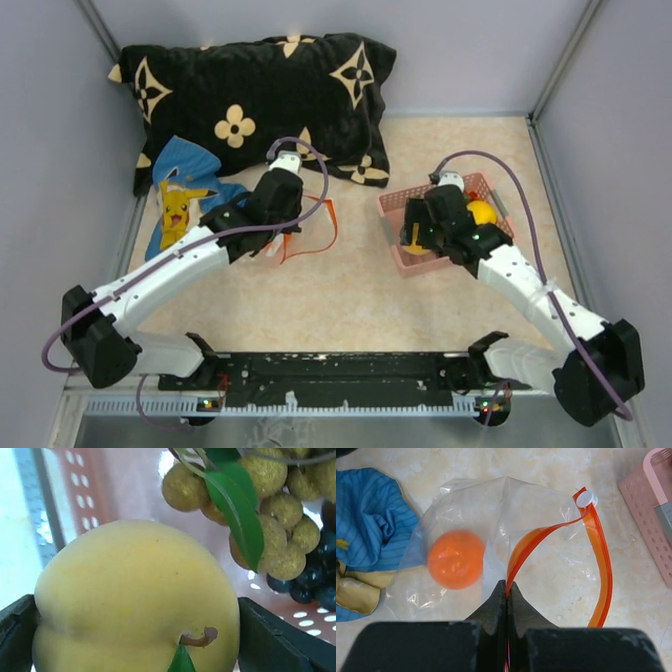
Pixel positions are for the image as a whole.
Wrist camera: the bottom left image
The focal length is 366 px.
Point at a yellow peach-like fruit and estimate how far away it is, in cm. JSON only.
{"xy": [130, 614], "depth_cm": 10.4}
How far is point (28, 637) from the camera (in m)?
0.129
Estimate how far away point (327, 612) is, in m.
0.223
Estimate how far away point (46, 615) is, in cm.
11.6
